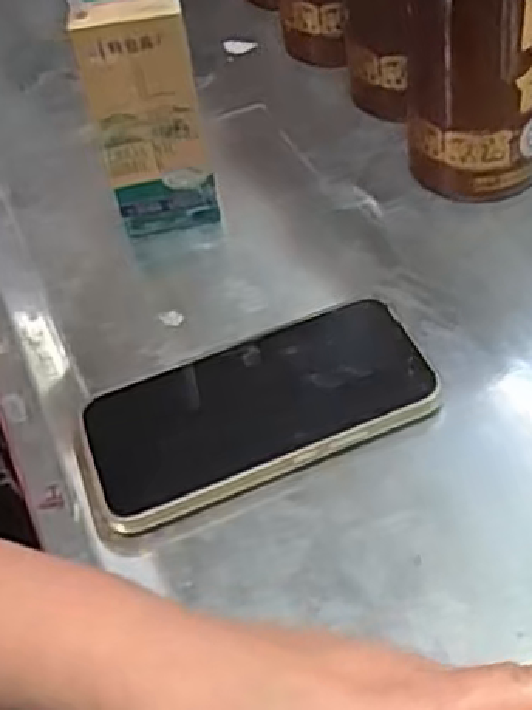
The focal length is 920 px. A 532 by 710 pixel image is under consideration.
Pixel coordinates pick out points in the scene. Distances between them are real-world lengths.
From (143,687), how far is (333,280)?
257 mm

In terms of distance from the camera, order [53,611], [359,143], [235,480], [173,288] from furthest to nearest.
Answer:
[359,143] → [173,288] → [235,480] → [53,611]

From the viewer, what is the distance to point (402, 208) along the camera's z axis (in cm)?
52.2

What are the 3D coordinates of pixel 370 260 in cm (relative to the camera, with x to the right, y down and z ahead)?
(5.6, -5.1, 49.1)

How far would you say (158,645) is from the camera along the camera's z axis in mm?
279

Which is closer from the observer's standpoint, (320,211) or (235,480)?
(235,480)

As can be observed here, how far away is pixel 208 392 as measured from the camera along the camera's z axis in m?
0.43

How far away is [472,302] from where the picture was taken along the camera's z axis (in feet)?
1.51

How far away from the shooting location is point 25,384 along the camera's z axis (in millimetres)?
454

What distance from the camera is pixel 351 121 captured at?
577 millimetres

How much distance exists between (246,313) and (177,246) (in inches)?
2.91

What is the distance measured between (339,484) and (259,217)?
0.614ft

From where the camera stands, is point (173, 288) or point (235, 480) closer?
point (235, 480)

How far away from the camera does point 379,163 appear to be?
0.55 meters

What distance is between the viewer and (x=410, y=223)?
1.683 ft

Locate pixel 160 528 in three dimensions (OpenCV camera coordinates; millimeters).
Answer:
(-44, 72, 397)

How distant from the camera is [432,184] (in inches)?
20.53

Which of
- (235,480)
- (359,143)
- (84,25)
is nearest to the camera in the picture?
(235,480)

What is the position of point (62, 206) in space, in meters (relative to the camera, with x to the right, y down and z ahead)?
(-0.121, -0.089, 0.556)

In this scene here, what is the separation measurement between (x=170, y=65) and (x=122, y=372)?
15.2 centimetres

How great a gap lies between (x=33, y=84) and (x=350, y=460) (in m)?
0.40

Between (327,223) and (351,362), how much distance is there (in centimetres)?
11.7
